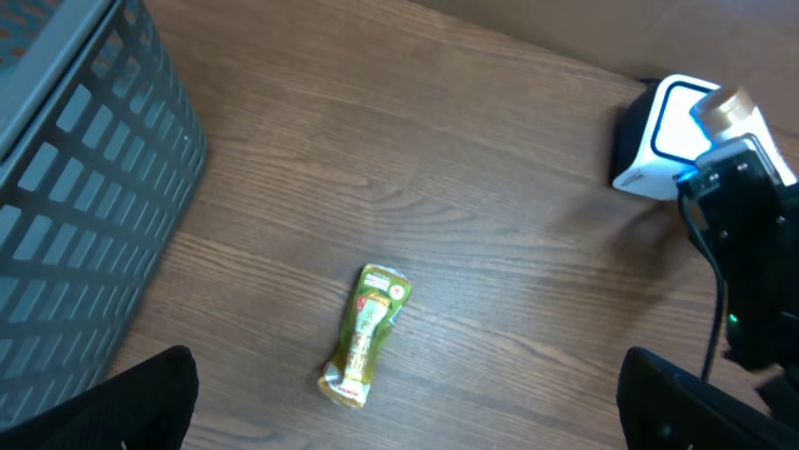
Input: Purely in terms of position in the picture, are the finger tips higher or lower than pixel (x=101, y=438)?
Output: higher
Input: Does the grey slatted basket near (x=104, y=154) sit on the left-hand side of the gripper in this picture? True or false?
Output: true
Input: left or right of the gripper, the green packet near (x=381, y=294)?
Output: left
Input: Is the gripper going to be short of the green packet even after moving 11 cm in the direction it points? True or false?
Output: true
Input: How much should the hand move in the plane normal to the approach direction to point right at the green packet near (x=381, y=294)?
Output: left: 1.9 cm, down: 16.3 cm
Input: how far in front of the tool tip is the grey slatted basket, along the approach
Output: around 17.9 cm
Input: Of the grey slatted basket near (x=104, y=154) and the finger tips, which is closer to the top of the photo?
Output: the grey slatted basket near (x=104, y=154)
